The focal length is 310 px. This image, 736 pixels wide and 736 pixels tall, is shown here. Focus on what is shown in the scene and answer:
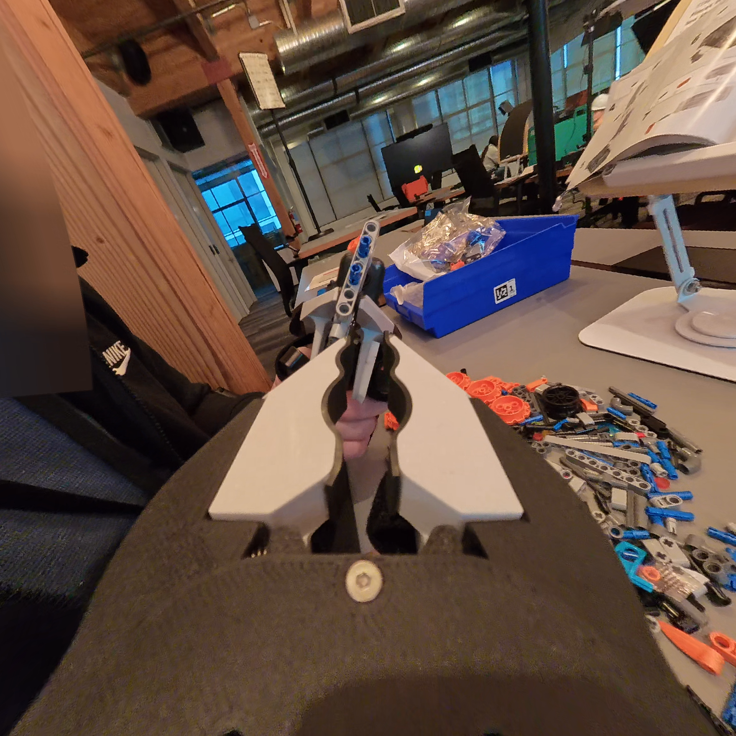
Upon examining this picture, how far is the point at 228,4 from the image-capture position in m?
3.372

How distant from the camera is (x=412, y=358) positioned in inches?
4.48

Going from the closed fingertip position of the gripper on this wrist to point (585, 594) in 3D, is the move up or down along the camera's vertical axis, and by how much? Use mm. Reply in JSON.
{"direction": "down", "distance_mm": 53}

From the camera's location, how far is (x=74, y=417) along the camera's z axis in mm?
221

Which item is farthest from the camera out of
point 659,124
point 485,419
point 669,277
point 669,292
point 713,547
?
point 669,277

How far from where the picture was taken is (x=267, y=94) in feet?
7.291

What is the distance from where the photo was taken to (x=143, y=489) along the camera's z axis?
0.240 metres

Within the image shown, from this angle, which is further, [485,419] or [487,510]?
[485,419]

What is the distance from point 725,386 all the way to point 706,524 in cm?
14.7

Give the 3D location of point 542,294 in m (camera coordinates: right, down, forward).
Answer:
(0.301, -0.127, 0.533)

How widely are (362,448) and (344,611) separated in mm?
209

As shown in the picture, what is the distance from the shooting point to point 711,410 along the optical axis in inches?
9.91

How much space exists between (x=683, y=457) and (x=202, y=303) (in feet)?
2.432

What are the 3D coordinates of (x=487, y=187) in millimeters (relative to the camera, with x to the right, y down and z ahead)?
(910, -1377, 2352)

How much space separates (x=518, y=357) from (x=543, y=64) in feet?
3.078

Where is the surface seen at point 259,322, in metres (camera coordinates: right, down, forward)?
(-1.586, -0.663, 4.507)

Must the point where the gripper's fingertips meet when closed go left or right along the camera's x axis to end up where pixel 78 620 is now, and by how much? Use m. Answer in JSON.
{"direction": "left", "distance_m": 0.158}

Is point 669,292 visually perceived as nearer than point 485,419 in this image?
No

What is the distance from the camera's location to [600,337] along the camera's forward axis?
0.375 meters

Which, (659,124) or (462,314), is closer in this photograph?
(659,124)

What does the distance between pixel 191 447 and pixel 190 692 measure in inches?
13.06

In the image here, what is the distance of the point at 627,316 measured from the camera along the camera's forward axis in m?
0.391

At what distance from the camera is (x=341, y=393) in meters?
0.105

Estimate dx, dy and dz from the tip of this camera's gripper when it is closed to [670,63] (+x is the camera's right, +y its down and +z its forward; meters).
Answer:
(0.281, -0.268, 0.134)

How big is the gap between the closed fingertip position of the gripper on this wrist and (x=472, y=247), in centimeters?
58.1

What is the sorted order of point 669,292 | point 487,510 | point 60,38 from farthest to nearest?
point 60,38
point 669,292
point 487,510

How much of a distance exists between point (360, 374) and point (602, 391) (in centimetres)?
26.4
